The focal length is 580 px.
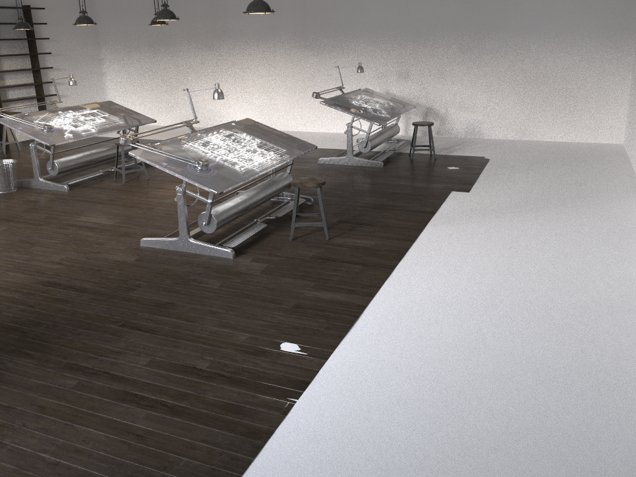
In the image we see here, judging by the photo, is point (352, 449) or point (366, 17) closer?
point (352, 449)

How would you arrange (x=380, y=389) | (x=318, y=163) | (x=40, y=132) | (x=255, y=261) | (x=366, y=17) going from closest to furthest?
(x=380, y=389), (x=255, y=261), (x=40, y=132), (x=318, y=163), (x=366, y=17)

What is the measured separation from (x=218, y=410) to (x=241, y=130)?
3761 millimetres

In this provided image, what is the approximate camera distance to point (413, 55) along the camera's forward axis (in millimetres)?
10021

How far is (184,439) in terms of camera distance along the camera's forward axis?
2.80 metres

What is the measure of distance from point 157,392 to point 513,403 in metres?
1.85

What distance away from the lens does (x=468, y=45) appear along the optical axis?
9.63 meters

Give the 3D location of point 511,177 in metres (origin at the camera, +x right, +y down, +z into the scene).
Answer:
(2.44, -0.77, 7.39)

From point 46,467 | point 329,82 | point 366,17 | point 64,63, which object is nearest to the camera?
point 46,467

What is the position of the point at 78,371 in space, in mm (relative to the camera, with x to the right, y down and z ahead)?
(-1371, 763, 3372)

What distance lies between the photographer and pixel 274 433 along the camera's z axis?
283cm

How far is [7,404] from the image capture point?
3.09 metres

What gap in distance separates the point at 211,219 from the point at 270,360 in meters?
1.93

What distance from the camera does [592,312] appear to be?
3908mm

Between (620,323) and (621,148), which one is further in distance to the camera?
(621,148)

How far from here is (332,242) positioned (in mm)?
5307

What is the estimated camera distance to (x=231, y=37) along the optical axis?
11.2 m

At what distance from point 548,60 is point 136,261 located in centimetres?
741

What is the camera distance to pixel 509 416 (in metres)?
2.91

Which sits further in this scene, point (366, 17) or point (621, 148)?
point (366, 17)

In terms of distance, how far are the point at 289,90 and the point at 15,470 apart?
9.37m

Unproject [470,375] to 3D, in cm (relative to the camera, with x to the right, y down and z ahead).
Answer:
(84, 75, 325)

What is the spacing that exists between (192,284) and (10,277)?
1.55 m
